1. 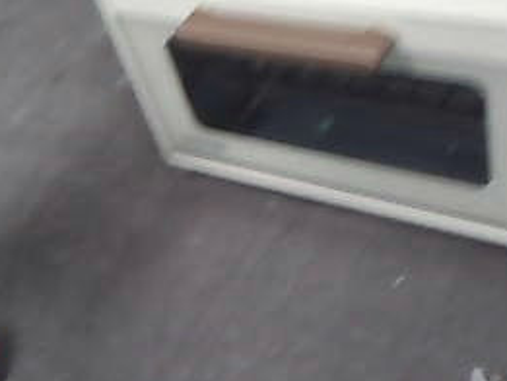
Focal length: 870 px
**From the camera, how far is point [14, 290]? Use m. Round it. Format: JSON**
{"estimate_m": 0.68}

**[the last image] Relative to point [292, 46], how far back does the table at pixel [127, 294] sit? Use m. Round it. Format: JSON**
{"estimate_m": 0.15}

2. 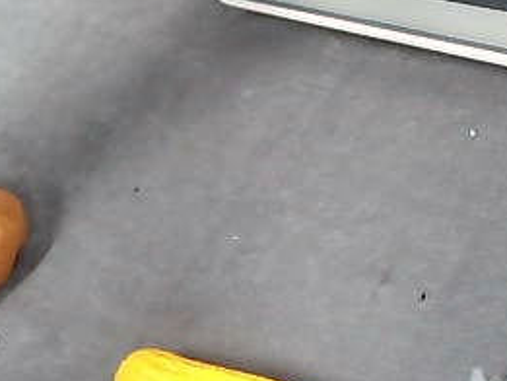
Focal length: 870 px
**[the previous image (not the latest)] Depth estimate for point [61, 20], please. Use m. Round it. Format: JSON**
{"estimate_m": 0.94}

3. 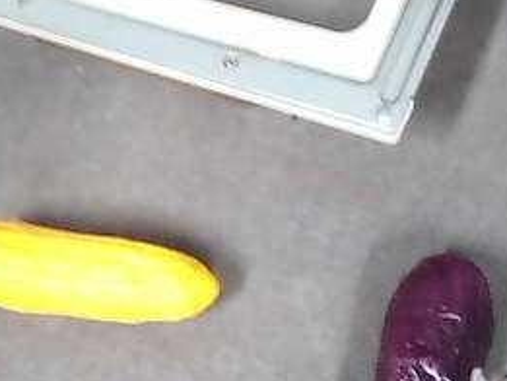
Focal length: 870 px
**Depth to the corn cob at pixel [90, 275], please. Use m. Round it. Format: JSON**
{"estimate_m": 0.40}

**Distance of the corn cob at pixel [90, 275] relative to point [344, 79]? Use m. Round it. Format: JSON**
{"estimate_m": 0.15}

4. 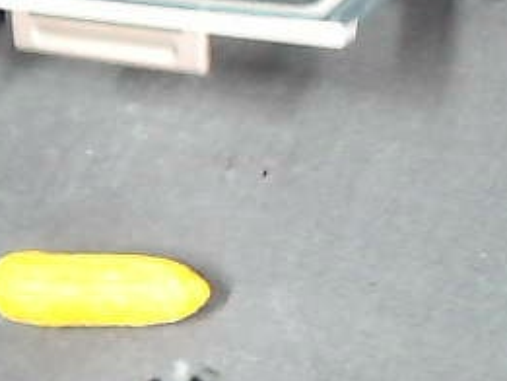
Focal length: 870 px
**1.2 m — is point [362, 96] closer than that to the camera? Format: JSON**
{"estimate": true}

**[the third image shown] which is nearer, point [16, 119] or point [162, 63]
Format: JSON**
{"estimate": "point [162, 63]"}

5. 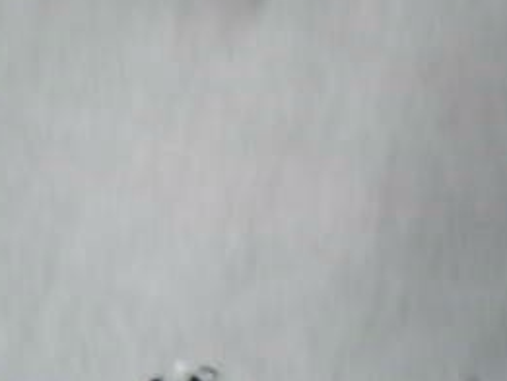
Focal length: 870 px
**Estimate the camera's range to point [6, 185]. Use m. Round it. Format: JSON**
{"estimate_m": 0.39}

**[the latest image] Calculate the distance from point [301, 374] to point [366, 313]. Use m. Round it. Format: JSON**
{"estimate_m": 0.04}

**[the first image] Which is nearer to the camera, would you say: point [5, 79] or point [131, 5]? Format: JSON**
{"estimate": "point [131, 5]"}

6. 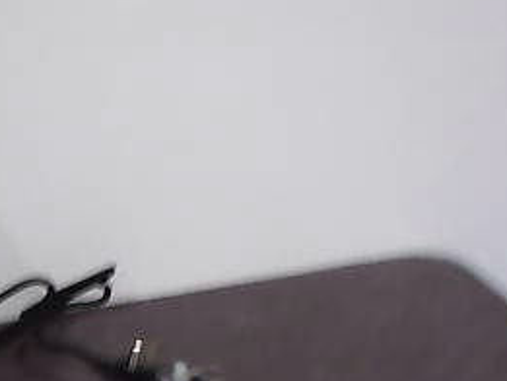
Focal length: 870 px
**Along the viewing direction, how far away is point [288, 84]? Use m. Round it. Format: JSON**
{"estimate_m": 0.85}

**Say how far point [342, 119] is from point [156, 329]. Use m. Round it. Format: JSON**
{"estimate_m": 0.28}

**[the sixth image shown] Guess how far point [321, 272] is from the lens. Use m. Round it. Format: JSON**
{"estimate_m": 0.94}

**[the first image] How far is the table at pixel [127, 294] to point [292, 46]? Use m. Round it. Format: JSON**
{"estimate_m": 0.25}

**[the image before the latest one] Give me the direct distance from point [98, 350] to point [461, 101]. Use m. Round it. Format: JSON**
{"estimate_m": 0.21}

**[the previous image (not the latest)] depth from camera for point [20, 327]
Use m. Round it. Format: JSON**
{"estimate_m": 0.37}

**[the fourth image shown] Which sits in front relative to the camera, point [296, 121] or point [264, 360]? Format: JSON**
{"estimate": "point [264, 360]"}

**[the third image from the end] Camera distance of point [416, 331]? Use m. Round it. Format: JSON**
{"estimate_m": 0.48}

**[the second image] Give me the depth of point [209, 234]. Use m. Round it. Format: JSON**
{"estimate_m": 0.58}

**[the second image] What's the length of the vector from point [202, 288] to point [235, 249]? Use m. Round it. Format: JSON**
{"estimate_m": 0.03}

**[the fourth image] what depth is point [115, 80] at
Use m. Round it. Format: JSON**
{"estimate_m": 0.63}

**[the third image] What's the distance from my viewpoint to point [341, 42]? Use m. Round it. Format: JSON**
{"estimate_m": 0.40}

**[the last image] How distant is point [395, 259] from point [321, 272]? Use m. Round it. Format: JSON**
{"estimate_m": 0.08}

